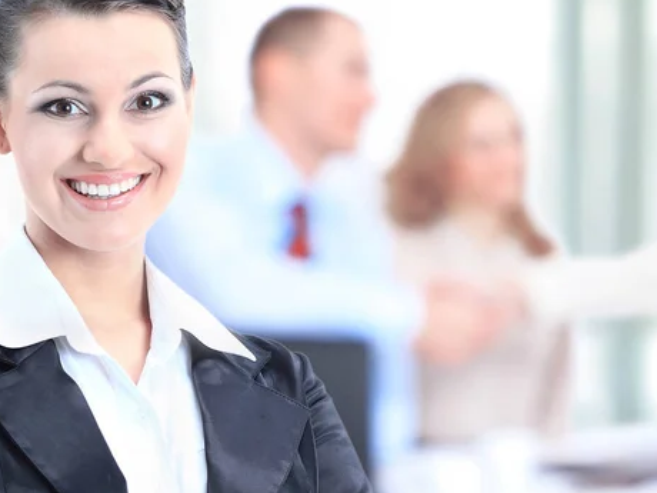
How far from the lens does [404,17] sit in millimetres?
6390

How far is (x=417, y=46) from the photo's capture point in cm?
640

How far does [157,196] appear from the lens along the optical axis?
1.54m

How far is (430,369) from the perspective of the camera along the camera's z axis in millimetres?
6317

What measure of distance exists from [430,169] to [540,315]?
536 mm

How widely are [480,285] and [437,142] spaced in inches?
17.3

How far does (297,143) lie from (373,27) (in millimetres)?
410

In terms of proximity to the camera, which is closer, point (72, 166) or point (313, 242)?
point (72, 166)

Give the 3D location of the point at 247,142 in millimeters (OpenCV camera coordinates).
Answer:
(-237, -306, 6378)

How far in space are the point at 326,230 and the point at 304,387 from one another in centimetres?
459

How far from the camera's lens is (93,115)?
4.79 ft

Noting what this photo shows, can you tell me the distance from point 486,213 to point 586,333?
48cm

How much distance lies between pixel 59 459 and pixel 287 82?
5.00m

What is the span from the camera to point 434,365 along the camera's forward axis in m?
6.32

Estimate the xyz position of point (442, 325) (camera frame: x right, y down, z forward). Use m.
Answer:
(0.33, 0.23, 6.30)

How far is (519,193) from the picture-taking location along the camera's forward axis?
6.50 metres

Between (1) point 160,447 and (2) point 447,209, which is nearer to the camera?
(1) point 160,447

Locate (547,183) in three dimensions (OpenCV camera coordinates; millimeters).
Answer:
(659, -189, 6550)

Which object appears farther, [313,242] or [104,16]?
[313,242]

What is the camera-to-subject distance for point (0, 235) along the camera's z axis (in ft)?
21.2

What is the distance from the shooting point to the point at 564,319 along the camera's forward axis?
21.0ft
